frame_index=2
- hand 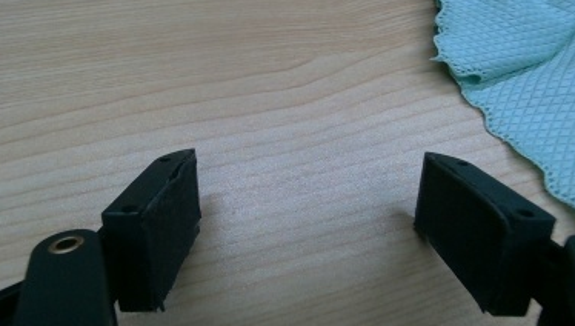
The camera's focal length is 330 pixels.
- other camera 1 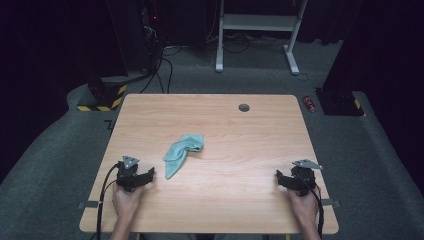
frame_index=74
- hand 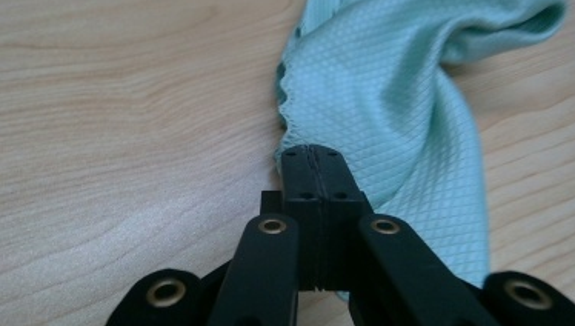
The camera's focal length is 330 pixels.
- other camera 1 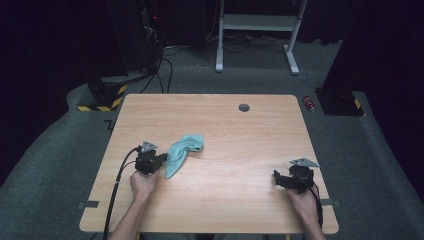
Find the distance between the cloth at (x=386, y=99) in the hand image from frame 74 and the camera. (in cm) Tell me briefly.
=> Roughly 13.5 cm.
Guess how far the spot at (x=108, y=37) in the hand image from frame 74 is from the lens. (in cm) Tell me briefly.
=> Looks like 14.7 cm.
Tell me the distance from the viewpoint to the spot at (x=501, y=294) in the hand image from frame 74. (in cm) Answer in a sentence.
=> It's 5.7 cm away.
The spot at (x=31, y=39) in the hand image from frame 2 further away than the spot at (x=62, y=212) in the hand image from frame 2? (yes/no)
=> Yes
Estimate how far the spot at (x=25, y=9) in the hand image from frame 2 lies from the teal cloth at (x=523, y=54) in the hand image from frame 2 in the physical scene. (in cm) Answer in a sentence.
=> It's about 21.8 cm.
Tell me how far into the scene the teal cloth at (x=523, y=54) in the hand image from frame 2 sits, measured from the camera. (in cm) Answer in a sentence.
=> That's 13.3 cm.
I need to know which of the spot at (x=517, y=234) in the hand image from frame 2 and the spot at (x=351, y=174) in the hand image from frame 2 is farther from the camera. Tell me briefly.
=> the spot at (x=351, y=174) in the hand image from frame 2
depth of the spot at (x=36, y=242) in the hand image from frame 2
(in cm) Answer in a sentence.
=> I'd say 9.9 cm.
